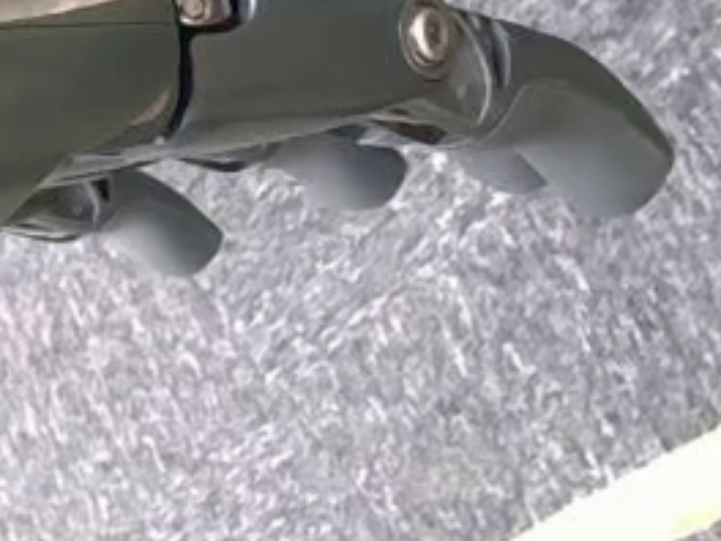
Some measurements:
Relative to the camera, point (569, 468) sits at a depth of 26.2 inches.
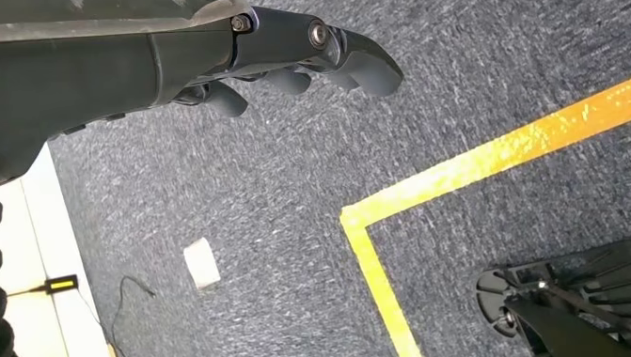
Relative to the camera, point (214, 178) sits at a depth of 36.2 inches.
